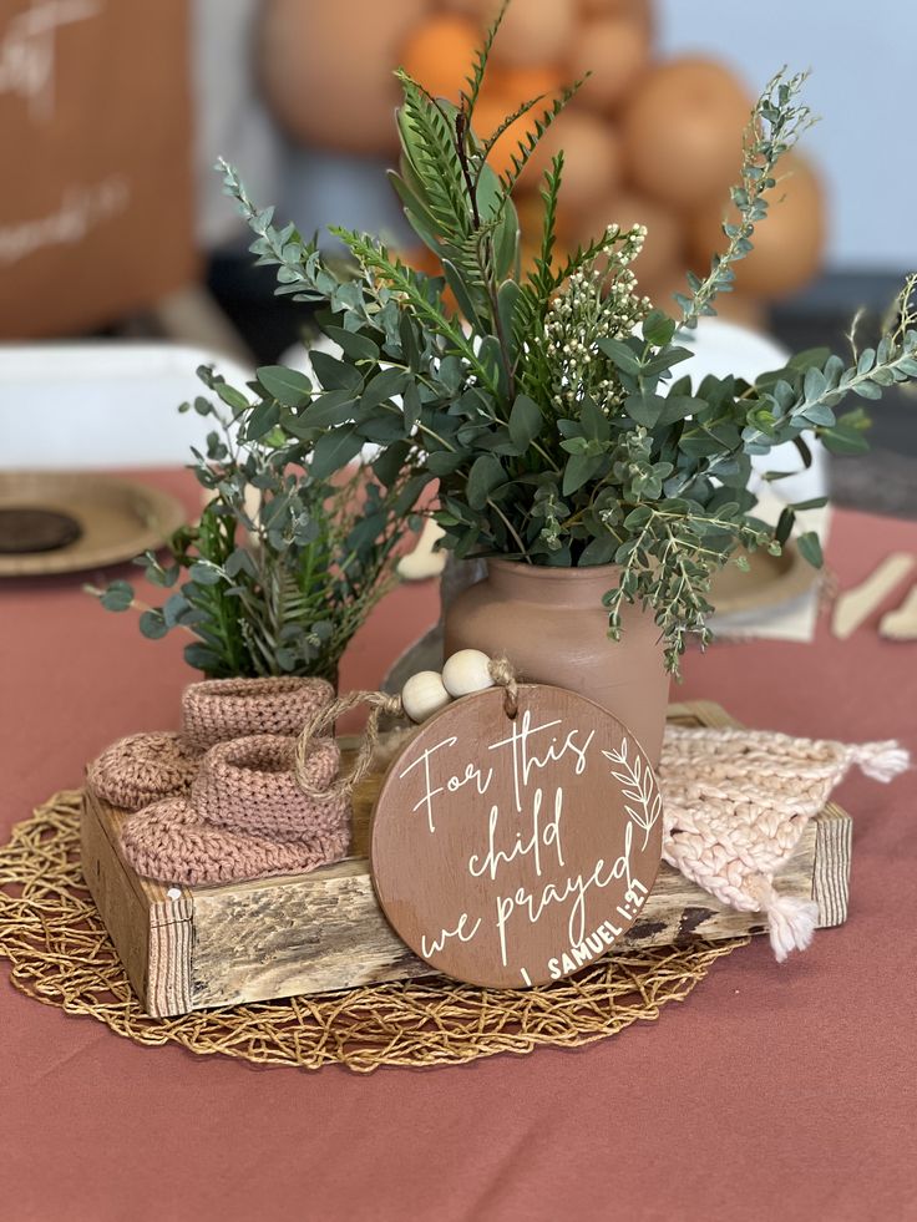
Question: Is it the gold charger plate located at (763, 582) or the weathered wood plank located at (351, 914) that's closer to the camera?
Answer: It's the weathered wood plank.

Question: i need the depth for the terracotta vase located at (567, 638)
Roughly is fine.
Answer: It's about 112 cm away.

Question: In this picture, how far from the camera is the twine hanger? Roughly is fine.
Answer: The twine hanger sits about 112 cm away.

Question: Between the surface at (19, 525) and the white knit tassel located at (790, 923), which is nearer the lens?
Answer: That would be the white knit tassel located at (790, 923).

Question: What's the depth to the surface at (401, 998)? Roughly is fine.
Answer: Its depth is about 112 cm.

Question: Find the distance between the surface at (218, 633) and the camera. Roughly is fine.
Answer: Around 121 cm.

